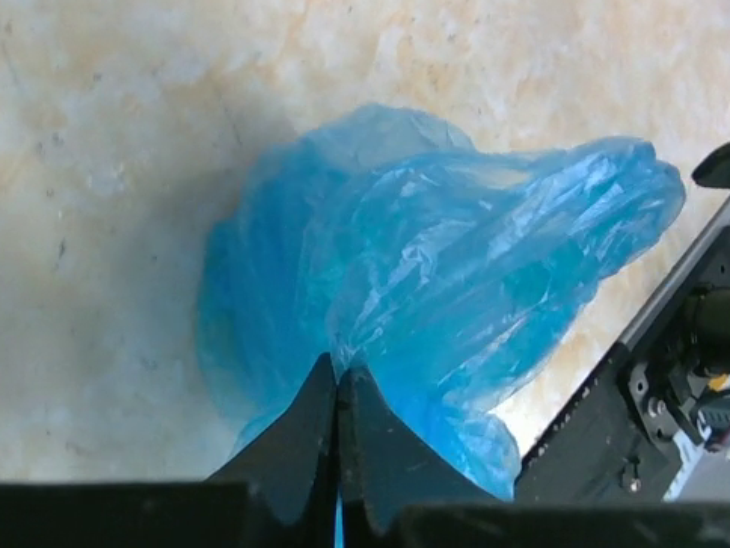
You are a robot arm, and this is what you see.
distance from the surface at <112, 62> to the surface at <712, 346> is roughly 0.417 metres
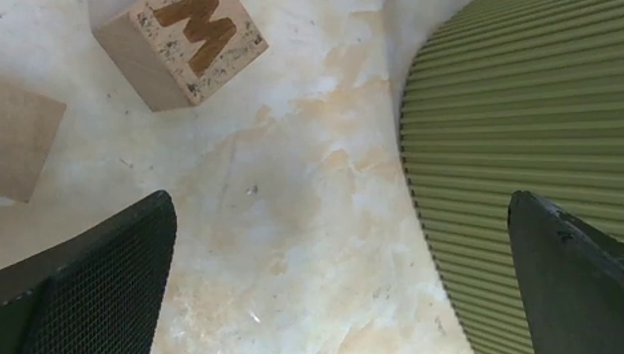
distance from the surface at <496, 256> to the surface at <466, 89> is roughly 0.063 metres
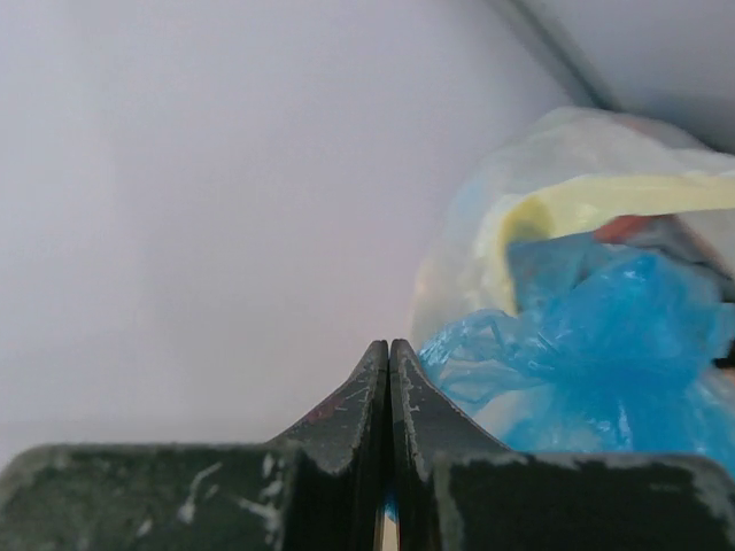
distance from the surface at <25, 31> to the surface at <1, 98> is roughly 0.073 metres
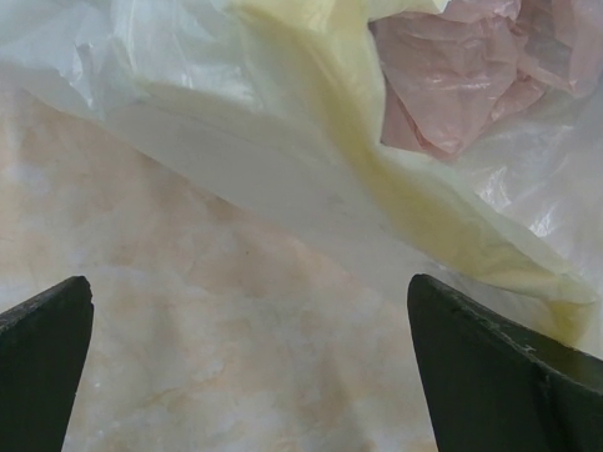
distance from the surface at <536, 36> to the surface at <564, 19> is roughly 0.012 metres
